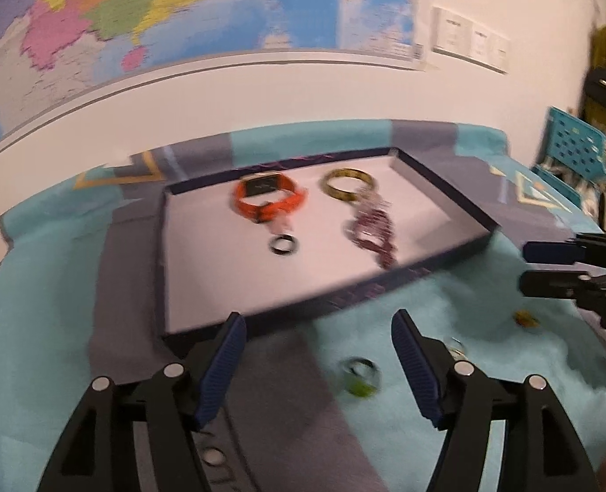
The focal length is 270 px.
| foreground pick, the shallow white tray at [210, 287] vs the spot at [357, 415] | the spot at [357, 415] |
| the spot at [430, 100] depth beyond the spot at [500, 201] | 98 mm |
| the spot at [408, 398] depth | 139 mm |
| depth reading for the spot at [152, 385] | 64 mm |
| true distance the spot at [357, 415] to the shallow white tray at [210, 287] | 139 mm |
